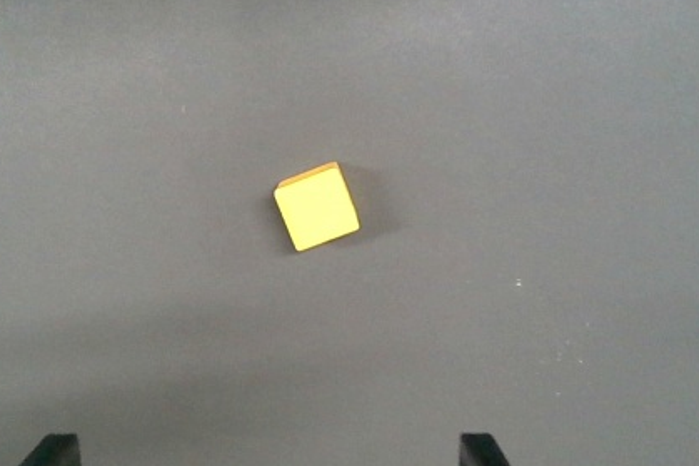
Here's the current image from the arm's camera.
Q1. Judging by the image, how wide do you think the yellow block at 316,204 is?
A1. 2.0 in

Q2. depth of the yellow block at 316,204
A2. 19.0 in

